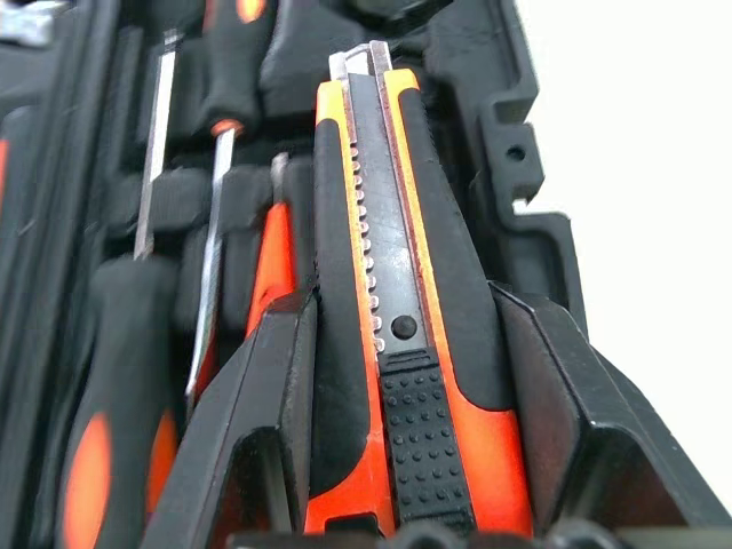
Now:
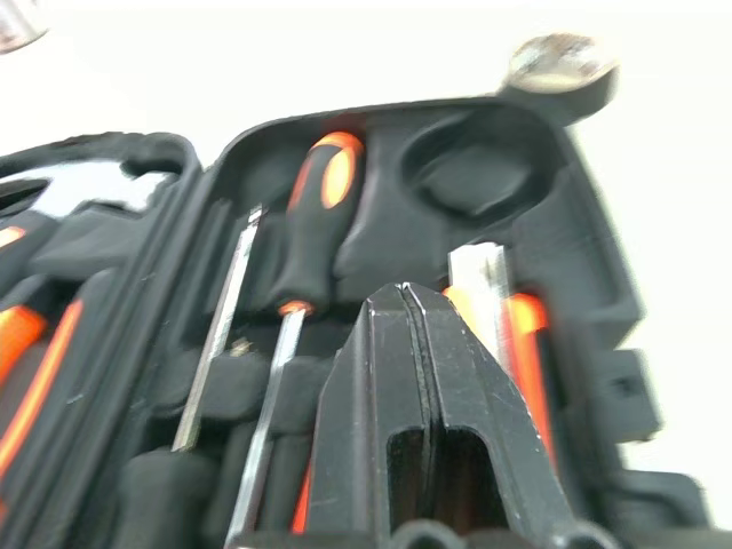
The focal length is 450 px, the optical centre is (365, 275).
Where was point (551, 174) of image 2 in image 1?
out of view
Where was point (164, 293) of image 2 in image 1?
[91, 123]
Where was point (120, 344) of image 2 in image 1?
[59, 176]
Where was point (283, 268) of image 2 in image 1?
[208, 88]
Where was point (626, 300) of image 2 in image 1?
[526, 81]
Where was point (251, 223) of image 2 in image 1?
[167, 47]
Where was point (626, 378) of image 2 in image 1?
[517, 146]
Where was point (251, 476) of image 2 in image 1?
[209, 267]
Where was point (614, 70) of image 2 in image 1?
out of view
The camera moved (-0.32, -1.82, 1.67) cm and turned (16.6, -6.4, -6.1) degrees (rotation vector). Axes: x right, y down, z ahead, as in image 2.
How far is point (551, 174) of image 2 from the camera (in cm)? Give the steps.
Match in image 1: out of view, so can't triangulate
Depth ≈ 15.3 cm
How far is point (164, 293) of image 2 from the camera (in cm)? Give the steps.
Match in image 1: (91, 123)
Lens distortion: small
Corrected for the turn = (91, 123) rotated by (-16.6, 6.4, 6.1) degrees = (178, 241)
Shift in y = 241 - 293 = -52 px
Pixels from centre = 241 - 275 = -34 px
Depth = (focal length * move down - pixels from centre * move ahead) / shift = (450 * (-1.82) - (-34) * 1.67) / (-52) = (-819 - (-56.78)) / (-52) = -762.22 / (-52) = 14.7 cm
